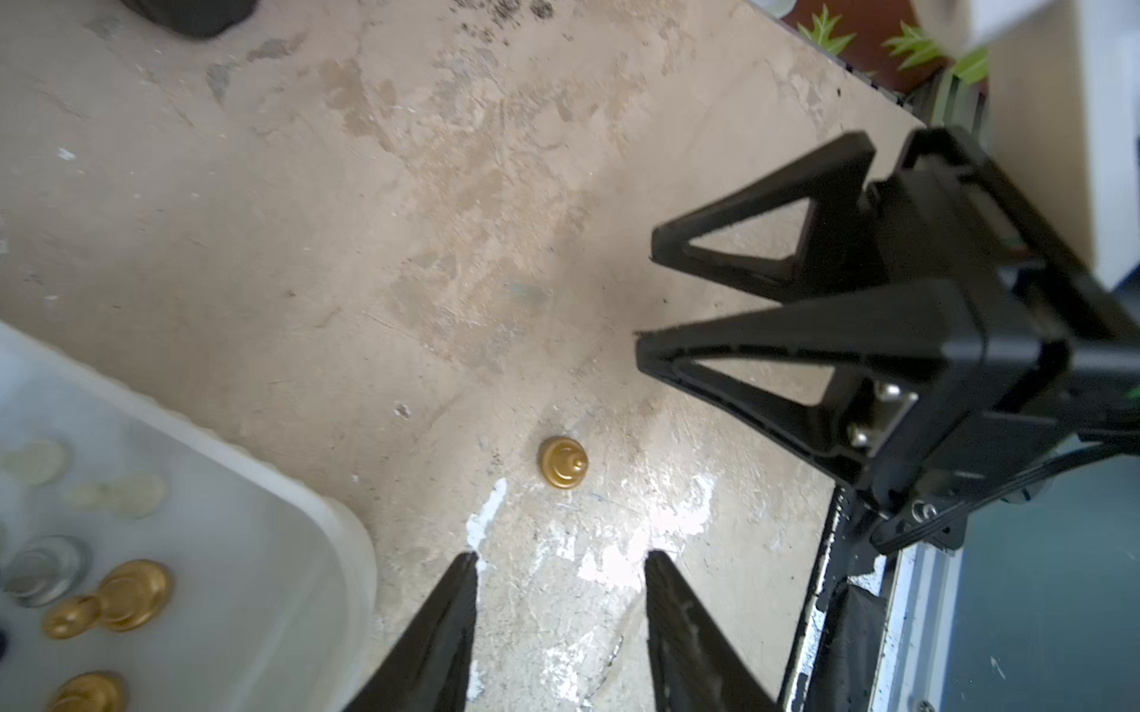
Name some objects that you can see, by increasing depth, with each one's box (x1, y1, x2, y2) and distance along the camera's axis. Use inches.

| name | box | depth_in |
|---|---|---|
| black object | [636, 129, 1140, 554] | 3.3 |
| small gold weight | [42, 560, 173, 640] | 6.6 |
| small gold weight | [540, 437, 588, 489] | 8.4 |
| green leafy plant | [797, 4, 856, 56] | 15.9 |

